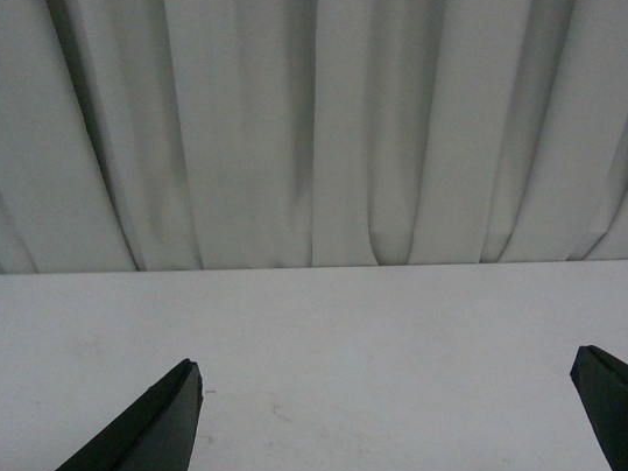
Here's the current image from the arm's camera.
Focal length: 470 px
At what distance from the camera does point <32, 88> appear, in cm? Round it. 47
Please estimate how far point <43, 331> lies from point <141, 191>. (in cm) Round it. 19
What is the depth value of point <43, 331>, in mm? 509
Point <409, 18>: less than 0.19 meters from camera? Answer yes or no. No.
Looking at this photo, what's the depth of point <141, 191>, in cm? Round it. 54
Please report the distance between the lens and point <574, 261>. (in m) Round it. 0.61
